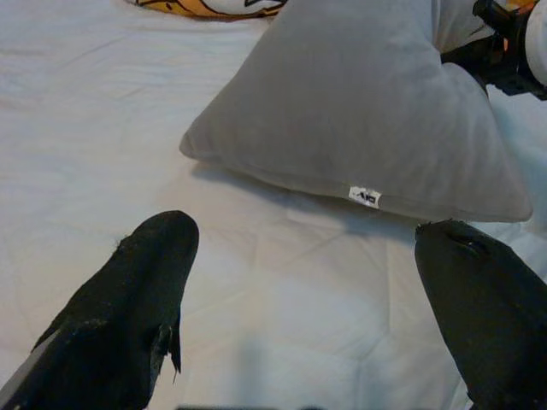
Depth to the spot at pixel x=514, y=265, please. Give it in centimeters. Roughly 7.1 cm.
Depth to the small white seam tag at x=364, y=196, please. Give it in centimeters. Roughly 25.7 cm.
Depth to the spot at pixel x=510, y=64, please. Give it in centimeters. Roughly 26.2 cm.
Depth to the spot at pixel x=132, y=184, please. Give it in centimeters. Roughly 34.8 cm.
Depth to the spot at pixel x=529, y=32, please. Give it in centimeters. Roughly 24.1 cm.
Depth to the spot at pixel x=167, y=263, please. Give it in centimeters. Roughly 7.7 cm.
